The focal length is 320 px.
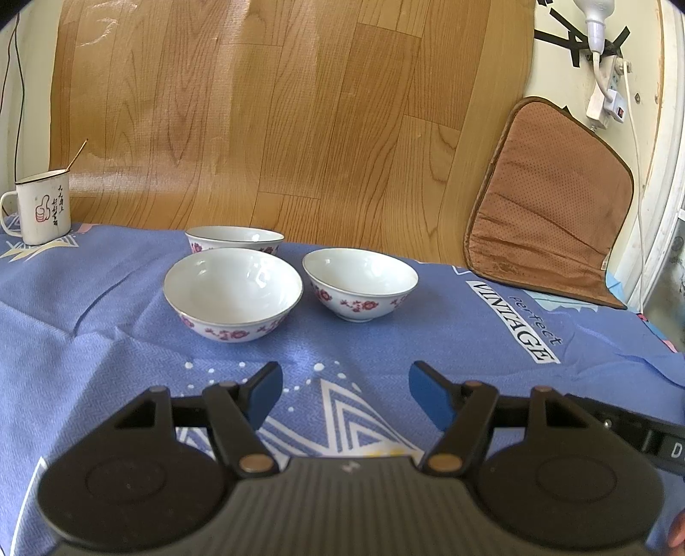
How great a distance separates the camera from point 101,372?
140 mm

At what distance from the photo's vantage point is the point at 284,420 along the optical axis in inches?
6.20

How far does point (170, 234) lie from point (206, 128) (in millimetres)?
159

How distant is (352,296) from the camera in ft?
0.71

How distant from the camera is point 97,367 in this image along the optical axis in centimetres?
14.0

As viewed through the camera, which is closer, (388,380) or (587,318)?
(388,380)

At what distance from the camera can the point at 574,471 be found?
0.156ft

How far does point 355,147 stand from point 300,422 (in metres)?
0.36

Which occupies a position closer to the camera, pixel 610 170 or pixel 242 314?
pixel 242 314

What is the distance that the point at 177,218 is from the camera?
37.9 centimetres

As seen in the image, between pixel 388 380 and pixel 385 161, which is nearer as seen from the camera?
pixel 388 380

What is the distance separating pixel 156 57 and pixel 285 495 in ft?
1.67

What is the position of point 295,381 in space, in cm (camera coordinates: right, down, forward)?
(-3.2, 5.1, 18.1)

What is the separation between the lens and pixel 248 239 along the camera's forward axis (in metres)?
0.29

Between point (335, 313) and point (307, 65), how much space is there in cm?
32.8

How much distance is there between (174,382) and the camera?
159 millimetres

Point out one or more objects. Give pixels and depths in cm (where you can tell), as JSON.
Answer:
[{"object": "brown cushion", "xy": [548, 206], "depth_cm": 44.0}, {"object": "white enamel mug", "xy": [40, 212]}, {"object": "wood-pattern sheet", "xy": [278, 107], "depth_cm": 36.2}]

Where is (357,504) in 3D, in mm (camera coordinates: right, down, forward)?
(1, 38, 48)
